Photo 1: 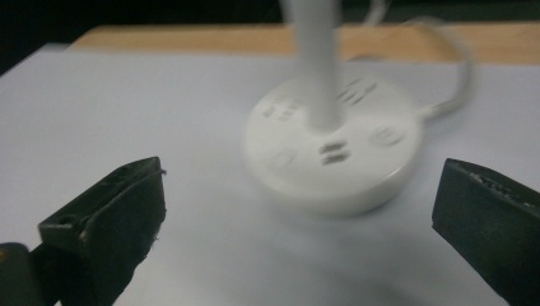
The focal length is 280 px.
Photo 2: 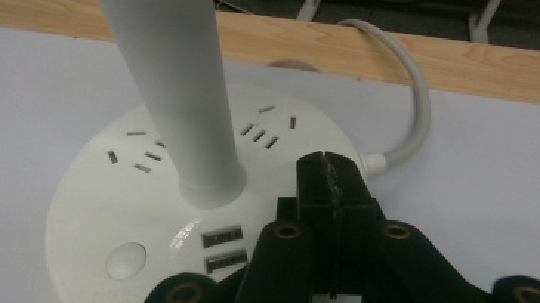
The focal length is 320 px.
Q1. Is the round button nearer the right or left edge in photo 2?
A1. left

